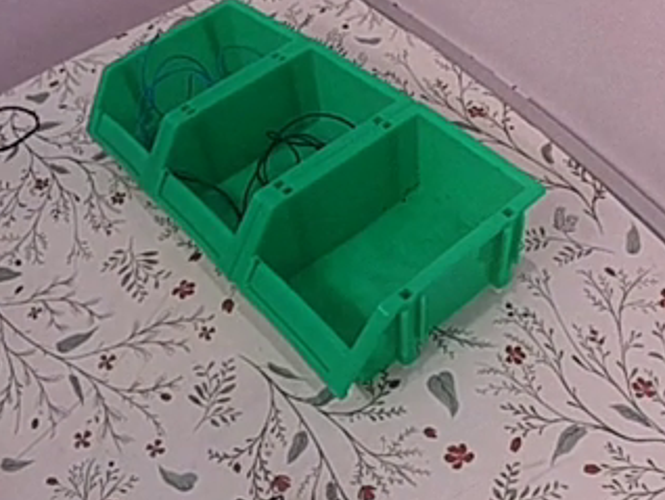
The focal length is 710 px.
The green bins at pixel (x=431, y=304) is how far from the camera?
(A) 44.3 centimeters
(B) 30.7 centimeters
(A) 44.3 centimeters
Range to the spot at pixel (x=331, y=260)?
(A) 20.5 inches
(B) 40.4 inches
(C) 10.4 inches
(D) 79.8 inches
(A) 20.5 inches
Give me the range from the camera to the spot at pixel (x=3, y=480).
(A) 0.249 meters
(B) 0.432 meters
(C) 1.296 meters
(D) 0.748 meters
(B) 0.432 meters
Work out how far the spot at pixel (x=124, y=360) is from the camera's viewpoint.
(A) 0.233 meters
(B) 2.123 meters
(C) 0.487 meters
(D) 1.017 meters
(C) 0.487 meters
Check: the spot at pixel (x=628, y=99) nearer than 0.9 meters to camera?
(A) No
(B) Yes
(B) Yes
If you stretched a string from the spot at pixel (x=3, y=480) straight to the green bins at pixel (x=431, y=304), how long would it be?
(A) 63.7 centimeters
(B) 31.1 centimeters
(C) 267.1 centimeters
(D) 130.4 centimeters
(B) 31.1 centimeters
